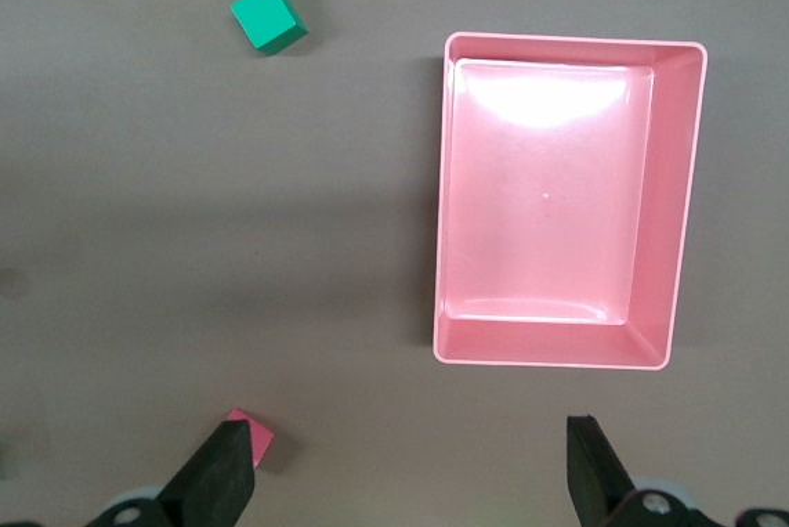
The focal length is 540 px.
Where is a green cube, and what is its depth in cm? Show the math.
Location: (267, 17)
Edges: (246, 34), (291, 4)
Size in the image = √((291 - 246)² + (34 - 4)²) = 54 px
Physical size ≈ 5.4 cm
Depth = focal length · physical size / size in the image = 540 · 5.4 / 54 = 54.0 cm
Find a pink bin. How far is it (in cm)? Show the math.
Location: (681, 198)
Edges: (562, 365), (576, 39)
Size in the image = √((576 - 562)² + (365 - 39)²) = 326 px
Physical size ≈ 32.6 cm
Depth = focal length · physical size / size in the image = 540 · 32.6 / 326 = 54.0 cm
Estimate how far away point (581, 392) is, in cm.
65.8
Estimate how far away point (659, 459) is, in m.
0.677
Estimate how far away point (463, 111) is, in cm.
59.1
